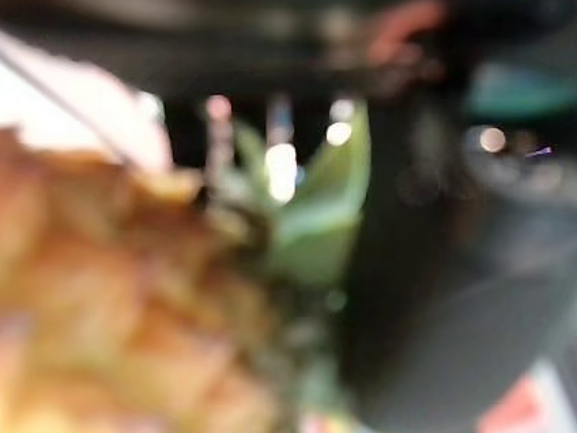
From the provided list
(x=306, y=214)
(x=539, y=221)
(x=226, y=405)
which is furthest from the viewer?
(x=306, y=214)

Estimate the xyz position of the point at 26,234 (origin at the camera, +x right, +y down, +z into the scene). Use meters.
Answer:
(-0.037, 0.003, 0.058)

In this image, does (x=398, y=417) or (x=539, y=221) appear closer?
(x=539, y=221)

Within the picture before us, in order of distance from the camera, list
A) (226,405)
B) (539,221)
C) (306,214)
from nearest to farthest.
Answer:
1. (539,221)
2. (226,405)
3. (306,214)

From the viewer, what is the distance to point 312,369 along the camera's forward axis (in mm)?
81

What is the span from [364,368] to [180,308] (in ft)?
0.11

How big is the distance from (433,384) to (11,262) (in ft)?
0.22

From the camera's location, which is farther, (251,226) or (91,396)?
(251,226)

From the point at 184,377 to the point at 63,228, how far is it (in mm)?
30

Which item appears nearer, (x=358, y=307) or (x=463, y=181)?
(x=463, y=181)

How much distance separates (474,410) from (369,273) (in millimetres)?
31

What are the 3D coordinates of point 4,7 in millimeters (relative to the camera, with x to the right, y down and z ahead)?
(-37, -27, 53)

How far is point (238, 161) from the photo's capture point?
0.11 meters

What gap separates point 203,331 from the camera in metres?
0.07

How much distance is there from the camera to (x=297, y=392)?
0.08m

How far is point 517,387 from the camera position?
65 mm

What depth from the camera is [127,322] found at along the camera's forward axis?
2.44 inches

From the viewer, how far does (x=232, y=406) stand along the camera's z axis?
0.226ft

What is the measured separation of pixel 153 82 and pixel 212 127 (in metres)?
0.04

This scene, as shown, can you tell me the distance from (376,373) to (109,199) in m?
0.06

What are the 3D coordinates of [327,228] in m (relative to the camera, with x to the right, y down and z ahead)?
(0.009, 0.003, 0.093)

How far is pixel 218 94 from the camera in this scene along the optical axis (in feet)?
0.23

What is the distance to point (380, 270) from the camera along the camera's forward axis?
64mm
